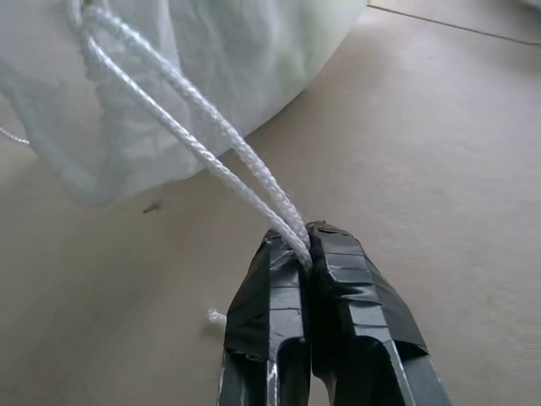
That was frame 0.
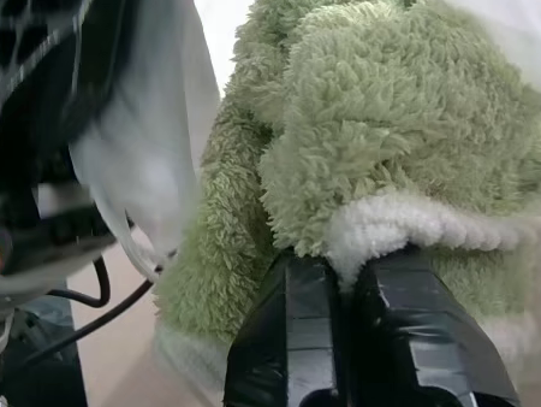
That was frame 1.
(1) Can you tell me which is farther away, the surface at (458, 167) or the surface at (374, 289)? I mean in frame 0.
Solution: surface at (458, 167)
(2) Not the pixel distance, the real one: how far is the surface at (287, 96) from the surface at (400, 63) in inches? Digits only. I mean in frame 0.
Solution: 3.9
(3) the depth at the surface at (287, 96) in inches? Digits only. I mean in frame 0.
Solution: 7.0
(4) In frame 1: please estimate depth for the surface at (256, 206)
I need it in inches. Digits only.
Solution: 3.5
